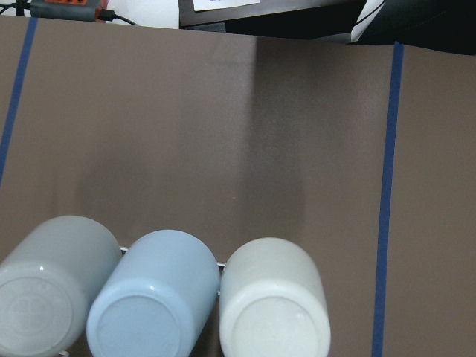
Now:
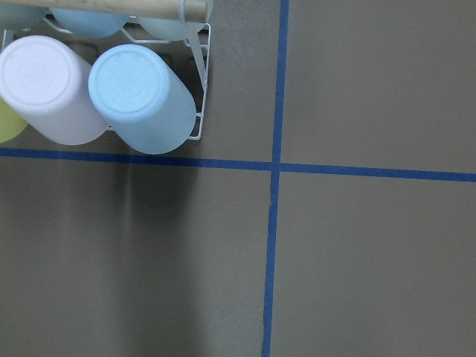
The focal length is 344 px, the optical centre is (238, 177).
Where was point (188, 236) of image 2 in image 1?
out of view
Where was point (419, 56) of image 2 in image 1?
out of view
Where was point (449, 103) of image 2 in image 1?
out of view
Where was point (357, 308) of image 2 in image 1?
out of view
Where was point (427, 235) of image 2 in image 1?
out of view
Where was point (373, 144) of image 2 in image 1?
out of view
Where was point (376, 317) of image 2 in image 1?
out of view
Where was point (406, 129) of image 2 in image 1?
out of view
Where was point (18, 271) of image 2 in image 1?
out of view
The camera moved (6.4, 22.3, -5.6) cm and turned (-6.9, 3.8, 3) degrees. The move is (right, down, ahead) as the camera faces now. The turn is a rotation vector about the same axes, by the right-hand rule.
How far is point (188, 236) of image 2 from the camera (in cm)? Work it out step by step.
Match in image 1: out of view, so can't triangulate
Depth: about 39.4 cm
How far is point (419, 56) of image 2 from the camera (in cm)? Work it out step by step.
Match in image 1: out of view, so can't triangulate
Depth: about 40.9 cm
